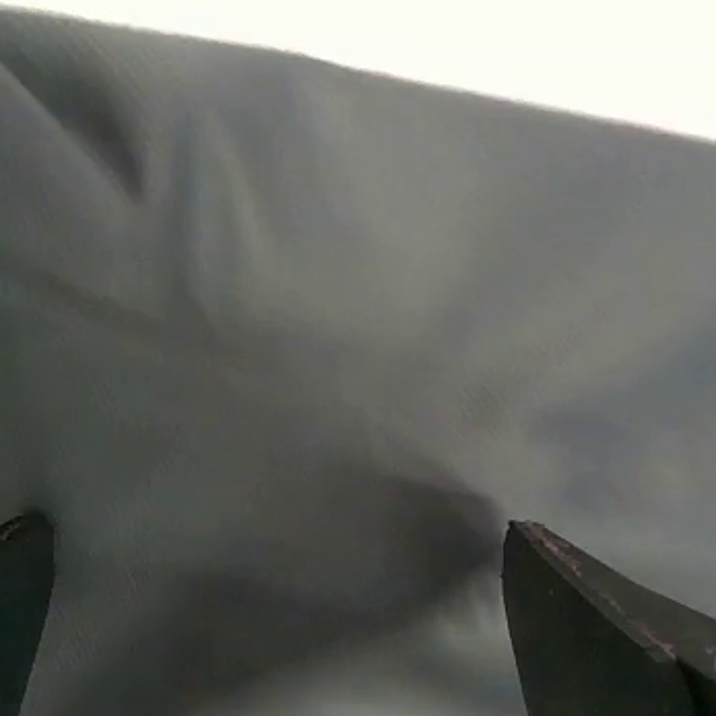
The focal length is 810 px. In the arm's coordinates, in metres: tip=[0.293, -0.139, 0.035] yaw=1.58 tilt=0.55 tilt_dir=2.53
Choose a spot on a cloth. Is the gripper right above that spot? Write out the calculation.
Cloth: at (279, 419)
Spot straight below the gripper: (240, 482)
Offset right in the image ~ 0.009 m
Offset up in the image ~ 0.013 m
Image right, in the arm's axes = (cos(yaw), sin(yaw)) = (cos(1.58), sin(1.58)) = (-0.009, 1.000)
Image up, in the arm's axes = (-sin(yaw), cos(yaw)) = (-1.000, -0.009)
Move = offset right * image right + offset up * image up = 0.009 * (-0.009, 1.000) + 0.013 * (-1.000, -0.009) = (-0.013, 0.009) m
Goal = tip + move = (0.293, -0.139) + (-0.013, 0.009) = (0.280, -0.130) m
Length of the move = sqrt((-0.013)**2 + 0.009**2) = 0.016 m
Lined up (within 0.02 m)? 0.016 < 0.02, so yes
